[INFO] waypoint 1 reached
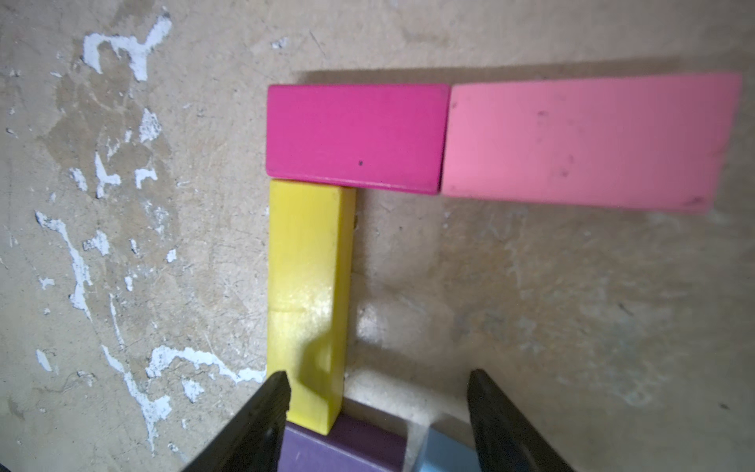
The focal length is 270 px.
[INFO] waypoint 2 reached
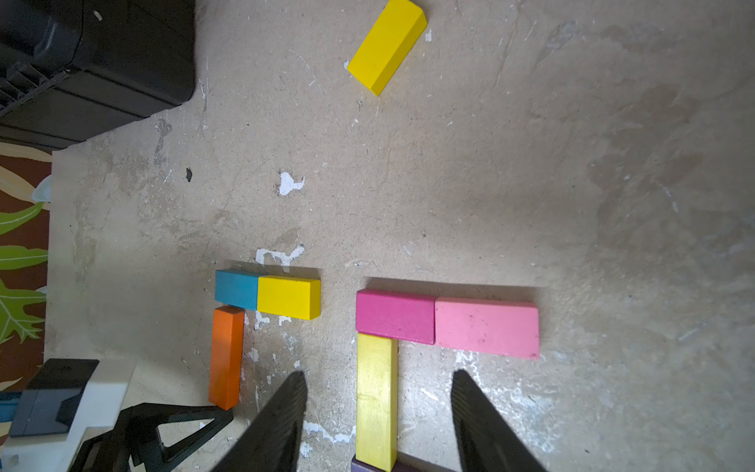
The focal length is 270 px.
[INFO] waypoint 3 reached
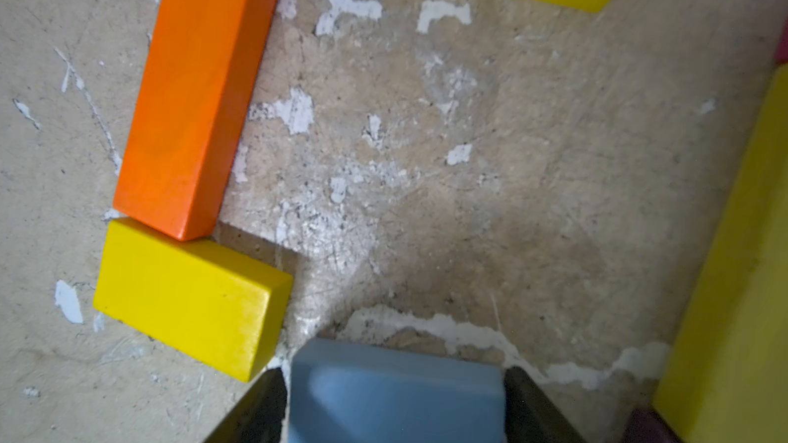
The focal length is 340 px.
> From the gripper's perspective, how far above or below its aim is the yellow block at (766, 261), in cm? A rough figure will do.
Move 4 cm up.
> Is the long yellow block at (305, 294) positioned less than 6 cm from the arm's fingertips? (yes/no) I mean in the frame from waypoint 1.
yes
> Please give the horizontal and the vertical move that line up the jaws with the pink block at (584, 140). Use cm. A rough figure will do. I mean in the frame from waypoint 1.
Shift it 5 cm to the right and 8 cm up.
